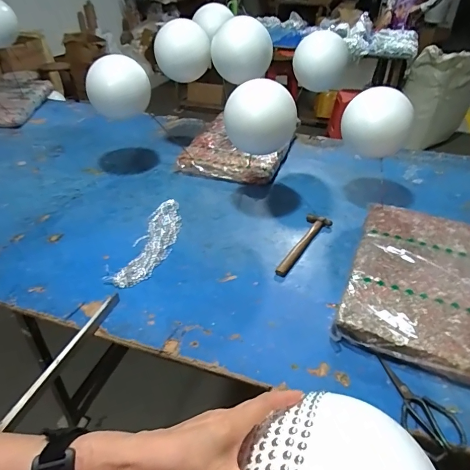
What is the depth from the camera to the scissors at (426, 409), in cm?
65.8
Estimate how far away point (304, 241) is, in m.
1.004
